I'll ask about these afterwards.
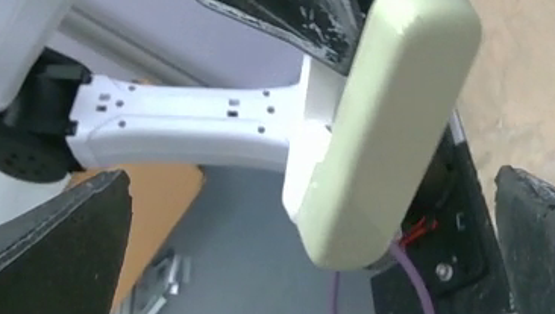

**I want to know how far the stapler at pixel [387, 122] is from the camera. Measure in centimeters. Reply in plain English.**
The stapler at pixel [387, 122] sits about 17.3 centimetres away.

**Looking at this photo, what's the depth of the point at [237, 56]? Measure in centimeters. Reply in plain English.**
I'd estimate 84.8 centimetres.

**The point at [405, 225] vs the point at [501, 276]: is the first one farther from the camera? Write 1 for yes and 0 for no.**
1

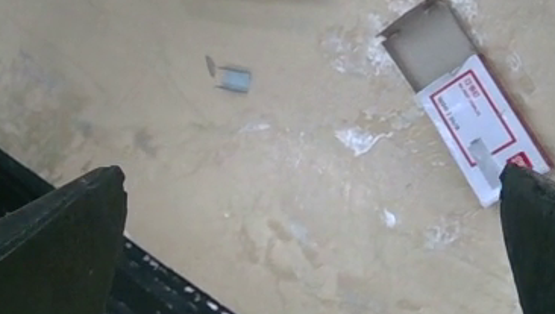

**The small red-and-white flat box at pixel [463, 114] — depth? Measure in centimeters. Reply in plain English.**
Roughly 33.0 centimetres from the viewpoint.

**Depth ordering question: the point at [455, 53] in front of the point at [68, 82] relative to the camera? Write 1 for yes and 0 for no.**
1

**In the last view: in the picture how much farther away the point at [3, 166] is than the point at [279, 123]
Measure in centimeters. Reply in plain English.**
Just about 13.6 centimetres.

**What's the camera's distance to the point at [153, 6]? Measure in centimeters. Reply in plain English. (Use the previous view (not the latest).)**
The depth is 78.3 centimetres.

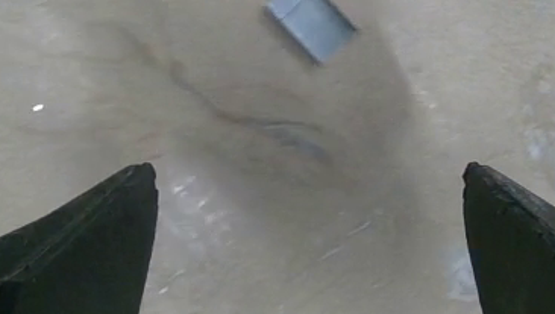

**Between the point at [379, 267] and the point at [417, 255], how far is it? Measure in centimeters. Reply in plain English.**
Around 1.1 centimetres.

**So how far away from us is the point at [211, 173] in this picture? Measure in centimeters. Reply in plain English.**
Maybe 17.4 centimetres.

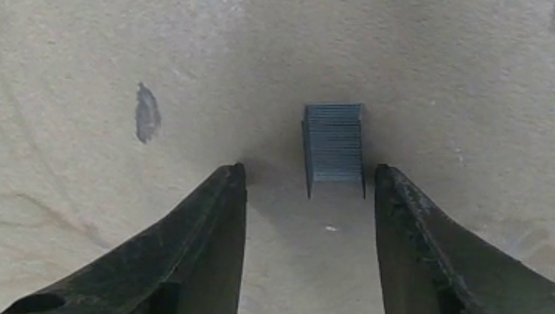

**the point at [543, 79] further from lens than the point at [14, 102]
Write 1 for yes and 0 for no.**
0

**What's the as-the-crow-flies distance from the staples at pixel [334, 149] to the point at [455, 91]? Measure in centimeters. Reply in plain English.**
Roughly 3.0 centimetres.

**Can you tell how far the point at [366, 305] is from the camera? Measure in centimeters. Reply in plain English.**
That's 17.1 centimetres.

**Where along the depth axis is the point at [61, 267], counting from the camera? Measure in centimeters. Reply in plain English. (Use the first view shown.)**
Depth: 11.1 centimetres.

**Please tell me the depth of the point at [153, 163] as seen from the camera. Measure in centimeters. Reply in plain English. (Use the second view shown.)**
45.9 centimetres.

